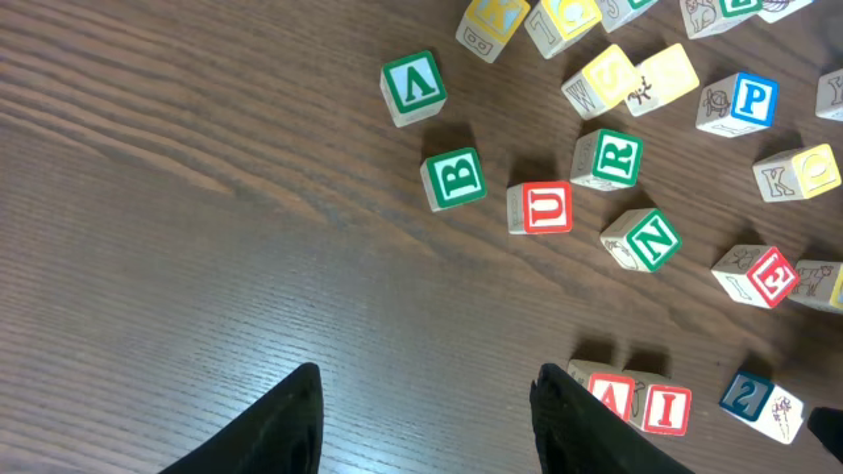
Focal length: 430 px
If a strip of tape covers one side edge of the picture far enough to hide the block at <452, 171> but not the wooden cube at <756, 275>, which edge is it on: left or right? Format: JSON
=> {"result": "left"}
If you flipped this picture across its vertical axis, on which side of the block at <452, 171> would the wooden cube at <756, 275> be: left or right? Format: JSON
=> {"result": "left"}
